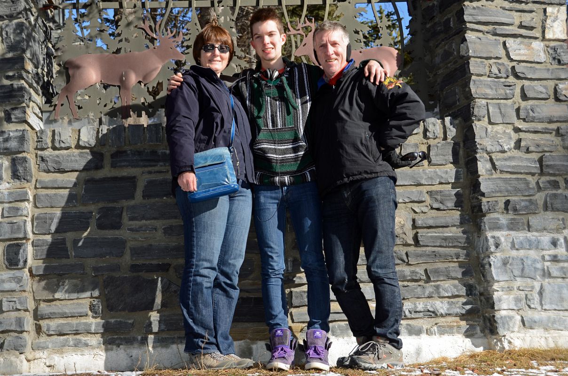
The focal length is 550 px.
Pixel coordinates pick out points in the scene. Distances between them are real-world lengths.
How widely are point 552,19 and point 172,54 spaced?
9.13 ft

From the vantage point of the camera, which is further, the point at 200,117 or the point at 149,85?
the point at 149,85

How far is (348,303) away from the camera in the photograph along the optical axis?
10.2ft

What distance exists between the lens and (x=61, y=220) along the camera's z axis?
3596 millimetres

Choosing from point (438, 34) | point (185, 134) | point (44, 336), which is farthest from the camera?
point (438, 34)

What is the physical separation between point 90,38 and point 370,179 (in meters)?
2.42

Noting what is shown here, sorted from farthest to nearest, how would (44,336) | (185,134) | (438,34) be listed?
(438,34) > (44,336) > (185,134)

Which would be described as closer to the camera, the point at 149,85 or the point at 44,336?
the point at 44,336

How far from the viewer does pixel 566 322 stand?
3.63 m

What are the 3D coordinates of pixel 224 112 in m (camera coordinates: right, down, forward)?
(-0.33, -0.42, 3.09)

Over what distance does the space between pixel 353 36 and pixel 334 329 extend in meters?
2.10

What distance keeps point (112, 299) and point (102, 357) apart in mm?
358

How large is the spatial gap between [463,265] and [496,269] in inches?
8.3

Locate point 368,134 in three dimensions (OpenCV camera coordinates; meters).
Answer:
(0.48, -0.30, 3.10)

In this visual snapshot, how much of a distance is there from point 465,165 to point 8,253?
307 centimetres

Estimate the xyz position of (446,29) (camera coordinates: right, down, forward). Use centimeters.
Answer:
(119, -116, 405)

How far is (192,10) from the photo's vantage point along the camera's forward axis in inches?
158

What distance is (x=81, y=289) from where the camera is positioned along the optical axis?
354cm

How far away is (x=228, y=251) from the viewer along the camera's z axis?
3041 mm

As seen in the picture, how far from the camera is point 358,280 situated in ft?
12.0

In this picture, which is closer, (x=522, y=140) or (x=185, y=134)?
(x=185, y=134)

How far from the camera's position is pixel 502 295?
11.8 feet

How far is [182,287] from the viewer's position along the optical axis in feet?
9.75
